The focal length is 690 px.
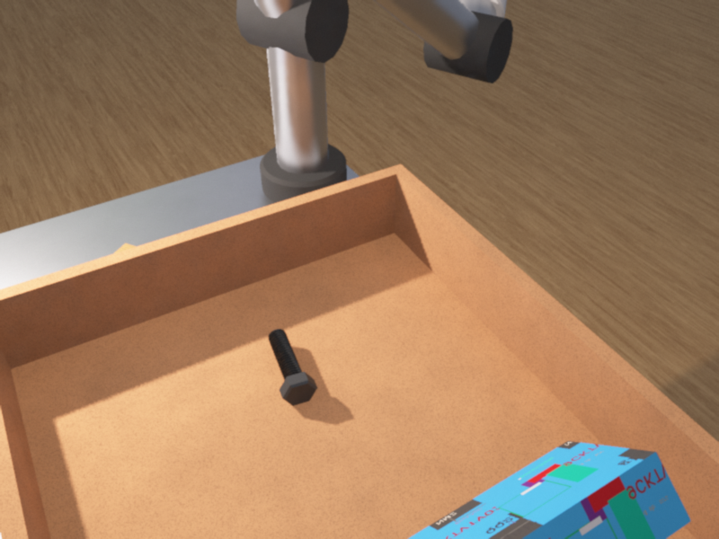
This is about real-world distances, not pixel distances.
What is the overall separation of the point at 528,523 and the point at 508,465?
0.502 ft

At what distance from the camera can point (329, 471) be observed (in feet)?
1.637

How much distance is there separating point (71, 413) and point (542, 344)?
37.3 cm

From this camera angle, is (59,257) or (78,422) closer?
(78,422)

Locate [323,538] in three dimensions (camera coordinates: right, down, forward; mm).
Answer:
(-24, 179, 460)

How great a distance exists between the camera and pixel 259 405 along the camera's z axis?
544mm

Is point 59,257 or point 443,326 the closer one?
point 443,326

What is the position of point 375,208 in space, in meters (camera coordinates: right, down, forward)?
(0.015, -0.060, 0.678)

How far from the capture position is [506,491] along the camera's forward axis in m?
0.409

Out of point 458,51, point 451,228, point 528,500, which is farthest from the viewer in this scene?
point 458,51

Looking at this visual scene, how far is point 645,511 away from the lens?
1.168 ft

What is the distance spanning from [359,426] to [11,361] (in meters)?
0.294

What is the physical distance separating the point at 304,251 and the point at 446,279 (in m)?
0.138

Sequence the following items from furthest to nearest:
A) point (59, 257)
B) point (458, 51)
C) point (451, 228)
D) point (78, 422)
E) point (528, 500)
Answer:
point (458, 51) → point (59, 257) → point (451, 228) → point (78, 422) → point (528, 500)

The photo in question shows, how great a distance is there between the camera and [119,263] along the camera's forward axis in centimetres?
56.8

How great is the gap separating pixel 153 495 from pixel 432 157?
81.49 inches

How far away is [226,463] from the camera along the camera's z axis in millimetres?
504

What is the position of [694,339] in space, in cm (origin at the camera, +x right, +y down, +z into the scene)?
(85.7, 17.8, 176.6)

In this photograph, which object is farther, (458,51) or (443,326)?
(458,51)

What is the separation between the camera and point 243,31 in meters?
0.657

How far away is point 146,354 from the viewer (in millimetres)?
586

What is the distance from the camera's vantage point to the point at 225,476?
496 millimetres

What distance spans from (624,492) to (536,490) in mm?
52
